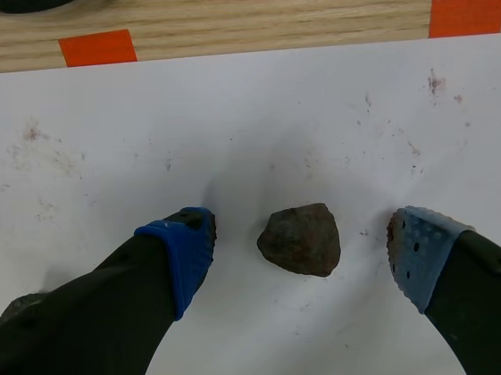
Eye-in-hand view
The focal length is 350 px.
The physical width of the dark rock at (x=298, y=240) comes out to 2.5 centimetres.
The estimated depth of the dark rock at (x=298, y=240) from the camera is 9.8 centimetres.
